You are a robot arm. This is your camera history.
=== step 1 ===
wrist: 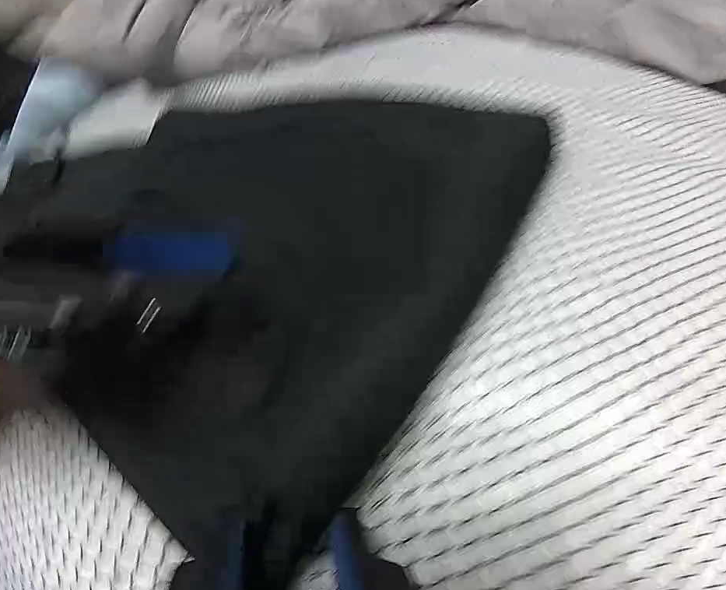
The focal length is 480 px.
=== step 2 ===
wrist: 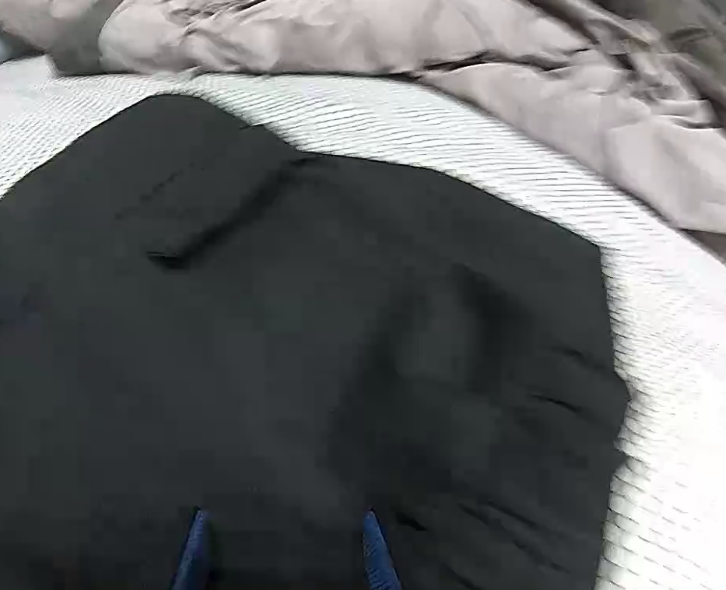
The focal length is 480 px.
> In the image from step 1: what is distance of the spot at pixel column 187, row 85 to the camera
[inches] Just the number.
25.5
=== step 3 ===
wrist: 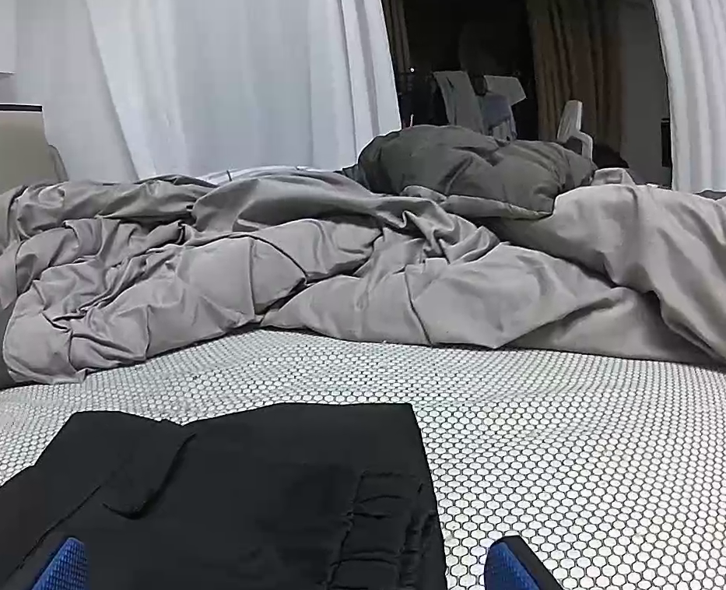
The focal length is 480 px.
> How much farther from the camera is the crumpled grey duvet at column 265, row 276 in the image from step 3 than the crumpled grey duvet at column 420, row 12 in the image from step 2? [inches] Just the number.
7.3
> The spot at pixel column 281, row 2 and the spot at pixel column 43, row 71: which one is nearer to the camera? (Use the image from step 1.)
spot at pixel column 281, row 2
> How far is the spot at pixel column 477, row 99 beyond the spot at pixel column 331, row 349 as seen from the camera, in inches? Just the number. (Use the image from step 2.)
13.5
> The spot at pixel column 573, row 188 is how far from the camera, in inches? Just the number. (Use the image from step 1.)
10.3
